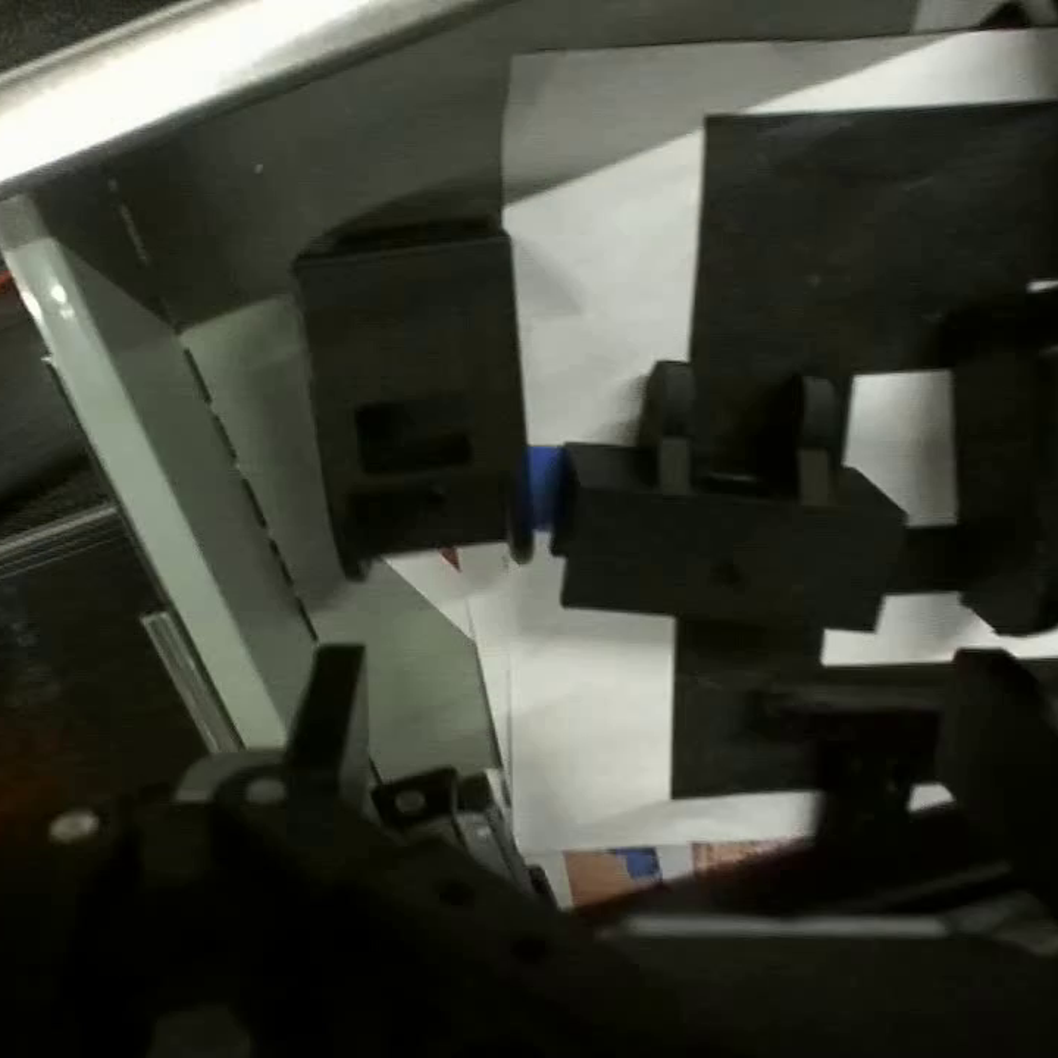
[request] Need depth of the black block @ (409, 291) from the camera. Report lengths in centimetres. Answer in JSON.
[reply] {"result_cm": 21.7}
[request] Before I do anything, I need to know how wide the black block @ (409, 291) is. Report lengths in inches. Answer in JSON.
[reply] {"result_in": 1.7}
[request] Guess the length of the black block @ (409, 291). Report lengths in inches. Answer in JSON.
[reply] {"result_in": 2.7}
